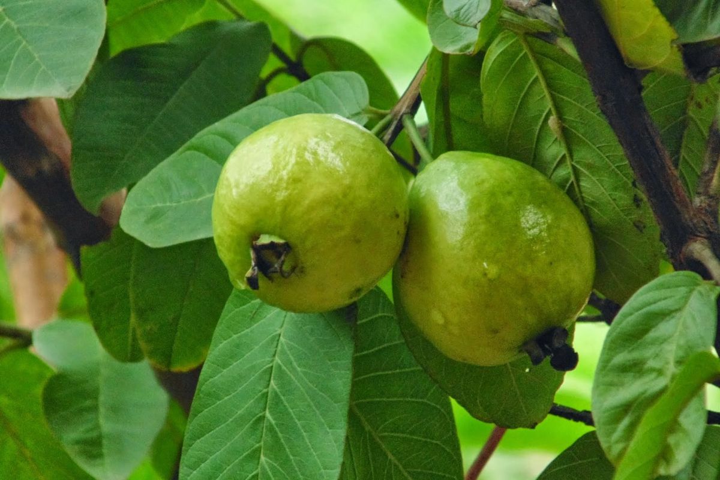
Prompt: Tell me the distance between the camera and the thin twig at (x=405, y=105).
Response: 45.1 centimetres

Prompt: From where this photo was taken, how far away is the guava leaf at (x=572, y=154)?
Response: 43.7 centimetres

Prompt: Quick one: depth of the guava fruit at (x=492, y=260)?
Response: 38.9 centimetres

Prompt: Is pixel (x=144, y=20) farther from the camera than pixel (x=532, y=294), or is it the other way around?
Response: pixel (x=144, y=20)

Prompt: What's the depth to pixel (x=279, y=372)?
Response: 43.4 centimetres

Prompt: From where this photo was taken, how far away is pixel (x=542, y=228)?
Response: 39.6 centimetres

